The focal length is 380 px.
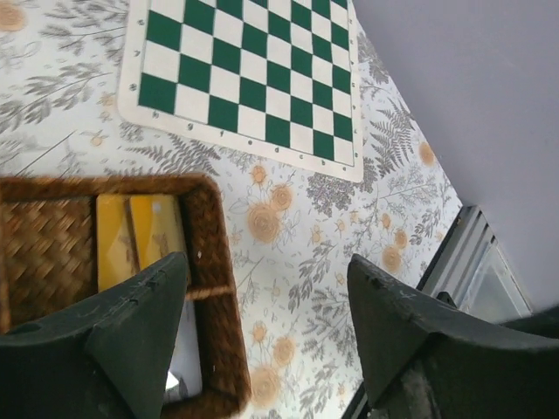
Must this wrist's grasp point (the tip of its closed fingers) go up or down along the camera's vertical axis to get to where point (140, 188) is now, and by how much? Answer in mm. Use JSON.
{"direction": "up", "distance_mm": 38}

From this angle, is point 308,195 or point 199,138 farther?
point 308,195

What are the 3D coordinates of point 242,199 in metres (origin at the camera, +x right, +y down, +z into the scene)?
(-0.041, -0.011, 0.411)

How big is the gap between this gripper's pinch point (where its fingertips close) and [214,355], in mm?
211

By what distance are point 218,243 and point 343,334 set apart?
23.7 cm

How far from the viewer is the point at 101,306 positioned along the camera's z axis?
3.46 inches

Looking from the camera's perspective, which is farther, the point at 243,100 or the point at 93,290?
the point at 243,100

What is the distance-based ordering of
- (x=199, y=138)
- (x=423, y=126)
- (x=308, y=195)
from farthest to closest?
1. (x=423, y=126)
2. (x=308, y=195)
3. (x=199, y=138)

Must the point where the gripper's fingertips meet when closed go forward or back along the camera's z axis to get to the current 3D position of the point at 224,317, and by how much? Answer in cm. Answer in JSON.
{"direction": "forward", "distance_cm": 16.0}

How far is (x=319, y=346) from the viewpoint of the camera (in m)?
0.434

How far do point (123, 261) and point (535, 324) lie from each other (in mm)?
286

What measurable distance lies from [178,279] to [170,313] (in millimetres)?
14

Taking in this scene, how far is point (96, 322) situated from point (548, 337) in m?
0.213

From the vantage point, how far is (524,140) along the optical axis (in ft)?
1.947

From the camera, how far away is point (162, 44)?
0.388m

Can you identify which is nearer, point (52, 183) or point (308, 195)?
point (52, 183)

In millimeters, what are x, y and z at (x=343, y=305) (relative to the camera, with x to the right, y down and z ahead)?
(79, 120, 468)

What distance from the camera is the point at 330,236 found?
479mm

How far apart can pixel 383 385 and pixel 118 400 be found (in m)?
0.067

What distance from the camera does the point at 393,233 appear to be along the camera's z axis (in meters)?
0.554

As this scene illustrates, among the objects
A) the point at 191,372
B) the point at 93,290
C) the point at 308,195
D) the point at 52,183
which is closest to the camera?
the point at 52,183

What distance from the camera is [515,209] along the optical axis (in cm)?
67.1

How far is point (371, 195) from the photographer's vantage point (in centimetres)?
53.9

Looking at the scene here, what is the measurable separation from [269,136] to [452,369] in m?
0.404

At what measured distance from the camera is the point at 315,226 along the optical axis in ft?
1.528

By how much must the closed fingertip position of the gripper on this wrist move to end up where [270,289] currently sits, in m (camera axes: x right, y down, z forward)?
(-0.004, 0.067, 0.261)

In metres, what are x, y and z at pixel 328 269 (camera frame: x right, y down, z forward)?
(0.060, 0.074, 0.465)
